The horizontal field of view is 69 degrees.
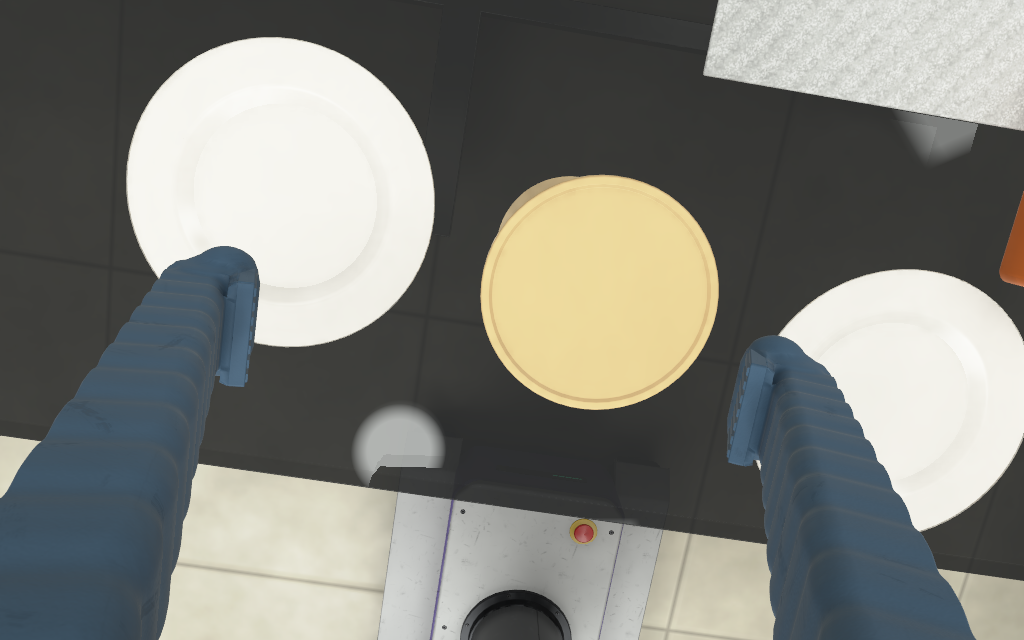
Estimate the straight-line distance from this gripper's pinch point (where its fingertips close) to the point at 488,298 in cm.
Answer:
14.9

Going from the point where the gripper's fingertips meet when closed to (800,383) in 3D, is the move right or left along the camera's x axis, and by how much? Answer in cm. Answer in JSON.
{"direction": "right", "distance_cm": 10.3}

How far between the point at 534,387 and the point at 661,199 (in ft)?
0.45

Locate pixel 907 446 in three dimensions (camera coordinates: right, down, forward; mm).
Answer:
(374, 120, 706)

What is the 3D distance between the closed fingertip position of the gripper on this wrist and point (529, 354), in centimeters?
15.8

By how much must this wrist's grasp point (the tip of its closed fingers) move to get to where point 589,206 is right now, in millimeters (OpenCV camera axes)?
(51, -78, 137)

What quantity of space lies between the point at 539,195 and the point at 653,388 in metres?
0.14

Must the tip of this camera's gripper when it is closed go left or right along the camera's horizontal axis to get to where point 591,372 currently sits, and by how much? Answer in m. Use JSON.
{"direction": "right", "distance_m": 0.055}

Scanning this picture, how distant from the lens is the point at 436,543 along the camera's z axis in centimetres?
139.8

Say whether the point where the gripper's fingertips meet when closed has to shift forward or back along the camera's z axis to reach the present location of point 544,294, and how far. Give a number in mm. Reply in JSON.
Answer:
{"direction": "forward", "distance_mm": 149}

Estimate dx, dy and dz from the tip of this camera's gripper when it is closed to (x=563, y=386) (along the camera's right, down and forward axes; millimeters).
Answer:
(37, 30, 162)

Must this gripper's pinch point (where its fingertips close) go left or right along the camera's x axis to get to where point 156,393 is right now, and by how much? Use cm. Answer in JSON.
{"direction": "left", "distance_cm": 6.5}

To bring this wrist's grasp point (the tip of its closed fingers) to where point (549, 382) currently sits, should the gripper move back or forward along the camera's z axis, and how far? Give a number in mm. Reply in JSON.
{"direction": "forward", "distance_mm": 161}

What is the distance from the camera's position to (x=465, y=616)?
4.302 ft

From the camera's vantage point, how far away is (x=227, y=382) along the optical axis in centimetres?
26.1

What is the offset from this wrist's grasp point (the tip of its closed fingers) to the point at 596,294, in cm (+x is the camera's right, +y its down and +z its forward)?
(5.7, -2.7, 14.9)

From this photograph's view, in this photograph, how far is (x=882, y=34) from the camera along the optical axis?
62.3 cm

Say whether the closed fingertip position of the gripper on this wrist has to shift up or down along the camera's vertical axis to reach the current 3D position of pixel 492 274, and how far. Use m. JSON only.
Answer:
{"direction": "up", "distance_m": 0.039}

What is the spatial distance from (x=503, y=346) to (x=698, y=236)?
0.440ft

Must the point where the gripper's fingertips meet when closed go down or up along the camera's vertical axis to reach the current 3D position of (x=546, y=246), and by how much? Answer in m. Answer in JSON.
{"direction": "up", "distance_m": 0.055}
